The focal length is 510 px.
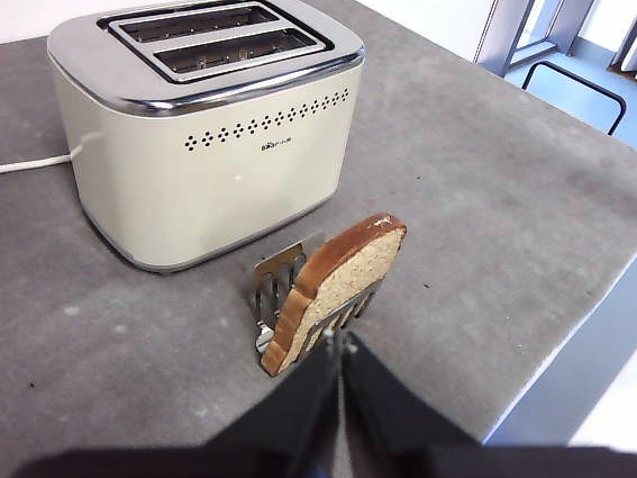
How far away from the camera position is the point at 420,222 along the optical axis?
1.920 feet

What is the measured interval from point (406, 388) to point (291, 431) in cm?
2.5

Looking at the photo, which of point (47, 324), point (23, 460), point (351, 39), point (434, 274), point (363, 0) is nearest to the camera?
point (23, 460)

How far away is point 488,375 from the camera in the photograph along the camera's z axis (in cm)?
44.2

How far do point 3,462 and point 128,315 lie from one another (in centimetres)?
13.4

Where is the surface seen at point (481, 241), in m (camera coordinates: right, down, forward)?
(0.186, 0.003, 0.575)

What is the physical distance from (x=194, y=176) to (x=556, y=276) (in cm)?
39.6

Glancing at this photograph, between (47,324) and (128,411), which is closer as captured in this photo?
(128,411)

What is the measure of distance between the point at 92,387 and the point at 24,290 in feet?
0.379

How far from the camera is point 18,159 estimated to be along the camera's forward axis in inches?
22.02

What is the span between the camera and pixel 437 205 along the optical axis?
2.013ft

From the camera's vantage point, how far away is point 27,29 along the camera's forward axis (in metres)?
0.756

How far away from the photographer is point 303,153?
0.472m

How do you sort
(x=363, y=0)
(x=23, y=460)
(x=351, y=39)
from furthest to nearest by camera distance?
(x=363, y=0), (x=351, y=39), (x=23, y=460)

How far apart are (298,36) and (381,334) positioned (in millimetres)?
281

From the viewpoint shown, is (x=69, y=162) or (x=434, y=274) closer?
(x=434, y=274)

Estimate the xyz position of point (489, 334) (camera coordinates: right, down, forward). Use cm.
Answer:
(16.2, 9.1, 47.6)

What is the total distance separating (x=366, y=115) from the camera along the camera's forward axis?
745mm

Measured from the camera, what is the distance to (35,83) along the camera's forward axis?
2.185 ft

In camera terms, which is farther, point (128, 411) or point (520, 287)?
point (520, 287)

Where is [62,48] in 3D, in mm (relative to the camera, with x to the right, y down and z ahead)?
(-183, -136, 378)

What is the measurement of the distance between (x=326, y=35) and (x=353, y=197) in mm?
193

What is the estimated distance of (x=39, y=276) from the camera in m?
0.452
